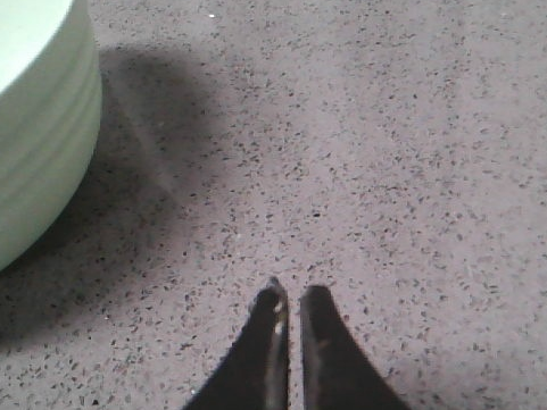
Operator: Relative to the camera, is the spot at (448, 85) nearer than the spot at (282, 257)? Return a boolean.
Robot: false
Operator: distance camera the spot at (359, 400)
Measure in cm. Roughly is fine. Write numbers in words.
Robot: seven centimetres
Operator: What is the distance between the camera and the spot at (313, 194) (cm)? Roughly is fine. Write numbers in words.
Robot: twenty-five centimetres
